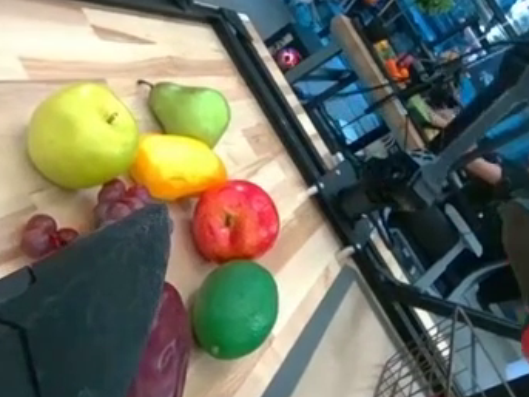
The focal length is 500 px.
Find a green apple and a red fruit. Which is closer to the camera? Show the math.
Green apple: at (82, 133), depth ≈ 35.1 cm
Red fruit: at (236, 218), depth ≈ 45.5 cm
Comparison: 35.1 < 45.5
Answer: green apple
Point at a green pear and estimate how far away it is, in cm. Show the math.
Pixel: (192, 111)
Edges: (149, 98), (228, 123)
Apparent size = √((228 - 149)² + (123 - 98)²) = 83 px
Real size ≈ 8.7 cm
Distance = focal length · real size / apparent size = 500 · 8.7 / 83 = 52.4 cm
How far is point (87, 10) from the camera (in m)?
0.526
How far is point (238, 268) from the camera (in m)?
0.423
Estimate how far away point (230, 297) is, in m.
0.399
